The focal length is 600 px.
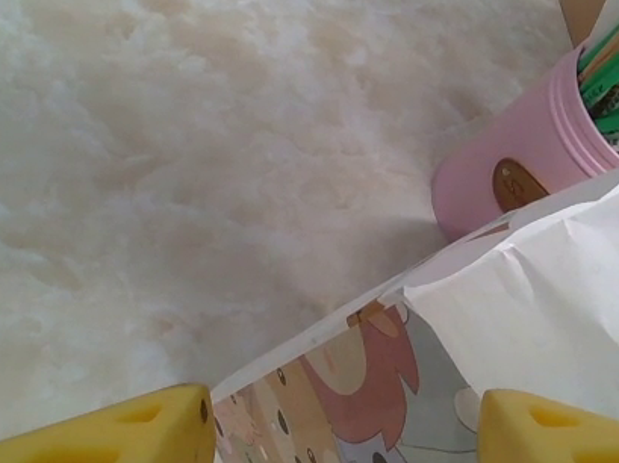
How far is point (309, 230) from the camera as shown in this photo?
15.85 inches

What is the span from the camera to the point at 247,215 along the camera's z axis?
0.39m

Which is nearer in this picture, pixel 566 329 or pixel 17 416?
pixel 566 329

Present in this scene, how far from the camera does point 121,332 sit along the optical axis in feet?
1.12

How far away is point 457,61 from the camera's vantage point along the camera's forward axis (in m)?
0.51

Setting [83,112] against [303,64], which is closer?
[83,112]

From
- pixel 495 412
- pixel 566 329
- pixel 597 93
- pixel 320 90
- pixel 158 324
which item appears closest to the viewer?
pixel 495 412

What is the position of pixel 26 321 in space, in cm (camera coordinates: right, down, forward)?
(-15.0, 4.8, 32.7)

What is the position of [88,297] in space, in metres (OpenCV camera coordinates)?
(-0.123, 0.036, 0.342)

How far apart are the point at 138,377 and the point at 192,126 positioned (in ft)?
0.54

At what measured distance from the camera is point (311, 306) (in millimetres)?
383

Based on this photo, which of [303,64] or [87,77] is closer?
[87,77]

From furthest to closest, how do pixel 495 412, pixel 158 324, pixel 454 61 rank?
pixel 454 61, pixel 158 324, pixel 495 412

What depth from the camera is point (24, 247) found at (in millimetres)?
340

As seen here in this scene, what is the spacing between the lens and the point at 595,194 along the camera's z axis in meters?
0.13

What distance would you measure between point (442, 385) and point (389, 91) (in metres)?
0.39

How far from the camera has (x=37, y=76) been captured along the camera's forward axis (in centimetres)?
37.9

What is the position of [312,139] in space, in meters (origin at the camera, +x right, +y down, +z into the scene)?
(0.003, -0.067, 0.430)

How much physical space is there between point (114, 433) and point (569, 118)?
0.30m

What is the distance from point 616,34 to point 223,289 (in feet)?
0.84

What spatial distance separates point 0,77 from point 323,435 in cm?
32.0

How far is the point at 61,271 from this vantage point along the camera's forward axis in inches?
13.45
